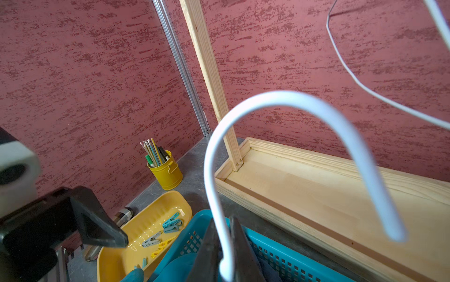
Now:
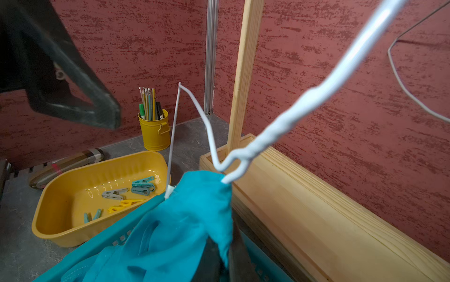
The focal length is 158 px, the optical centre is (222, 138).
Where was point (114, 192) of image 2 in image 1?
[151, 239]
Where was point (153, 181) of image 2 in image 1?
[179, 216]
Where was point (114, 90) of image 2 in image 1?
[122, 153]
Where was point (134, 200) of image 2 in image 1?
[169, 239]
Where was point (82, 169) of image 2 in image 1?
hidden
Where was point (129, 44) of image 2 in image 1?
[120, 111]
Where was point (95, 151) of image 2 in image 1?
[124, 210]
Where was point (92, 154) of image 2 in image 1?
[123, 214]
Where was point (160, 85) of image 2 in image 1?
[157, 130]
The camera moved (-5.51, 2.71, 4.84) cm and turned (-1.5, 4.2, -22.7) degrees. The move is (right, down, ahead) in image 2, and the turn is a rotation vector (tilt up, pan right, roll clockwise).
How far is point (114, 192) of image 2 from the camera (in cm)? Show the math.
Match in image 1: (151, 239)
Lens distortion: small, but non-square pixels can throw off triangulation
Depth by eye: about 40.7 cm
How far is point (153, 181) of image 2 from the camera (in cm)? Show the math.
Match in image 1: (179, 216)
Lens distortion: small, but non-square pixels can throw off triangulation
Depth by eye: about 45.1 cm
